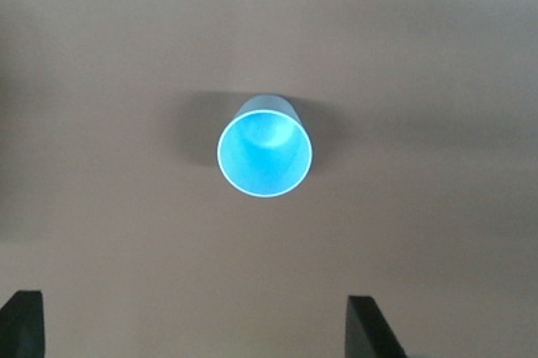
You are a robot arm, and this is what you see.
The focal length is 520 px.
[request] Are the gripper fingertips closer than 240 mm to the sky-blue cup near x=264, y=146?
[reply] No.
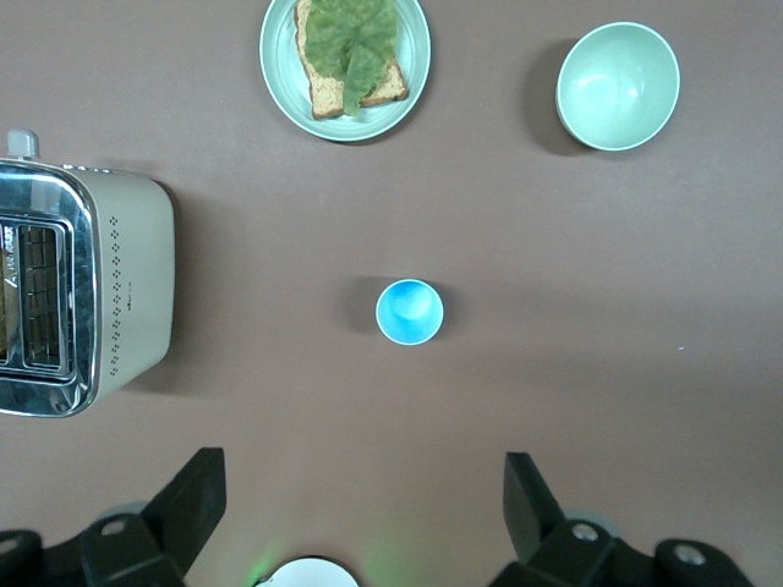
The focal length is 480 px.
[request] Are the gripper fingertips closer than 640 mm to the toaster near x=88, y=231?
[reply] Yes.
